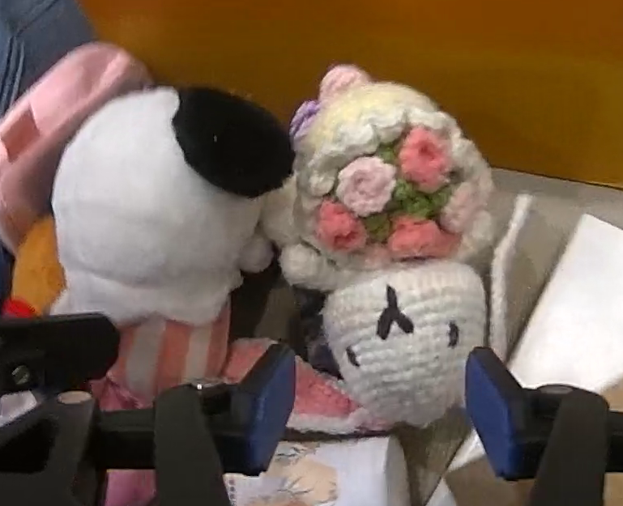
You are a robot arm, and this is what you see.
The point at (518, 122) is at a depth of 26.0 cm.
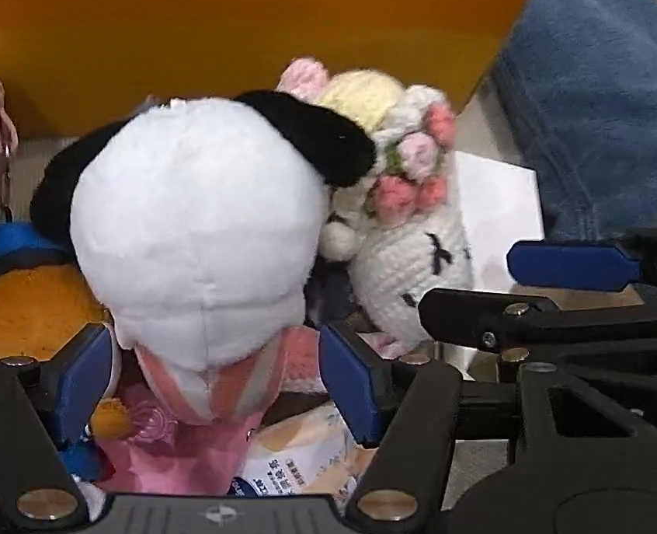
The point at (558, 475) is at a depth of 7.0 cm.
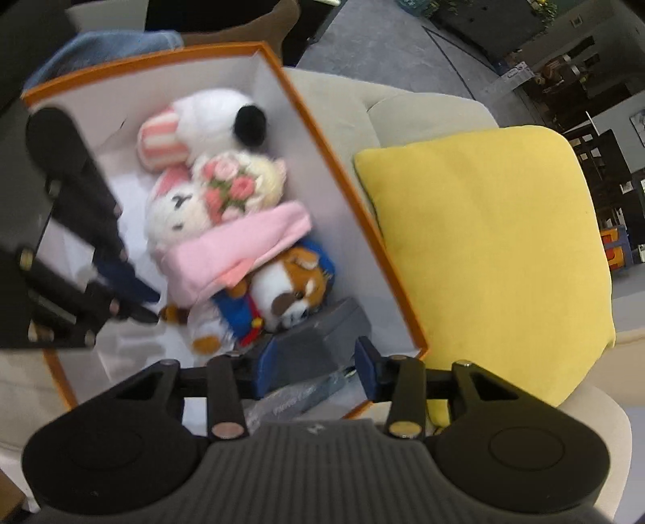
The point at (220, 279) is at a depth of 16.6 cm.
